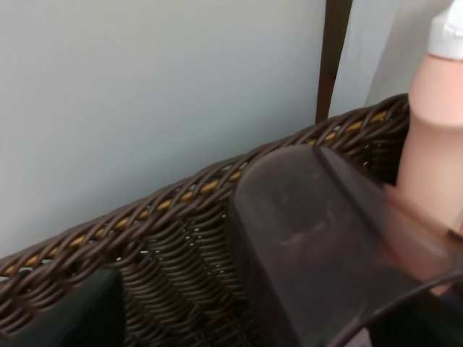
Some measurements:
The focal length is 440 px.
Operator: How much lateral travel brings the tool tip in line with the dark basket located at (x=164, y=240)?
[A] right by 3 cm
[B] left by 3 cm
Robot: [B] left by 3 cm
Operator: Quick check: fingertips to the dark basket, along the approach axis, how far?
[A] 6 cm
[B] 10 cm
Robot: [A] 6 cm
